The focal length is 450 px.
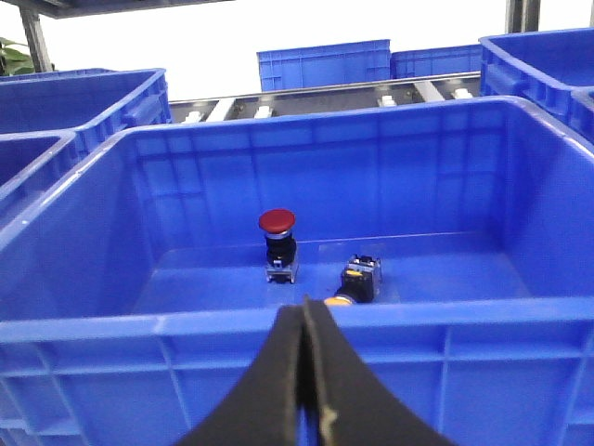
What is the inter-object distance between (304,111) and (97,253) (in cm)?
78.9

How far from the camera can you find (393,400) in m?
0.073

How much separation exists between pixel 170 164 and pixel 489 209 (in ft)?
1.188

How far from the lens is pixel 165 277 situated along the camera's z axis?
0.516 metres

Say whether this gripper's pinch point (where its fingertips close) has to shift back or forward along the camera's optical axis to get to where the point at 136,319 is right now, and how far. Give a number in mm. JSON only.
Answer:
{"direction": "forward", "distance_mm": 105}

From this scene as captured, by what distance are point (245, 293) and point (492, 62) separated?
50.0 cm

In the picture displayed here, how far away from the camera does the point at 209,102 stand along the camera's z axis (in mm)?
1131

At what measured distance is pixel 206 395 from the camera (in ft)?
0.791

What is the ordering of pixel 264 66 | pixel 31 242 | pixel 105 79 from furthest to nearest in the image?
pixel 264 66, pixel 105 79, pixel 31 242

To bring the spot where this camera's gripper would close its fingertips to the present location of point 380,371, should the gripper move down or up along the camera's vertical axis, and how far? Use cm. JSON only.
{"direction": "down", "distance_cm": 4.6}

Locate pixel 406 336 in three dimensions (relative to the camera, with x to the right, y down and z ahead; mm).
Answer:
(50, 58, 215)

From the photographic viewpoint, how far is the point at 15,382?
24.1cm

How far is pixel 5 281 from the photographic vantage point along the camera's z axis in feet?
0.983

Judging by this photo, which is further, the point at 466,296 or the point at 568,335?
the point at 466,296

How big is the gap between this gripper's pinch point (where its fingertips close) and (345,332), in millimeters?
101

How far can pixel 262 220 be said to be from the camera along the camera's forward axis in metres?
0.462

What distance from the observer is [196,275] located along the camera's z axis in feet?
1.685

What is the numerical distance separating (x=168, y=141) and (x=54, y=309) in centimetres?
21.7

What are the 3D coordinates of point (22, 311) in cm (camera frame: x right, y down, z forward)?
(-19.0, 6.7, 31.4)

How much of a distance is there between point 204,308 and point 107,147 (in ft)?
0.620

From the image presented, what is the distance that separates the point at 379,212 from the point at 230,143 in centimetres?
18.5

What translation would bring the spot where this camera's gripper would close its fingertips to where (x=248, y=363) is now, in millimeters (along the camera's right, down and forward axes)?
(-26, 42, 108)

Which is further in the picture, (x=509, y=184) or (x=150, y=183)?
(x=150, y=183)

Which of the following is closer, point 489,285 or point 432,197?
point 489,285

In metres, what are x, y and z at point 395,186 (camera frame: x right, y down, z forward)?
(0.107, -0.030, 0.508)

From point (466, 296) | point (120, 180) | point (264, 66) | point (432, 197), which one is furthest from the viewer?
point (264, 66)

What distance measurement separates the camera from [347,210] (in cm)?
52.6
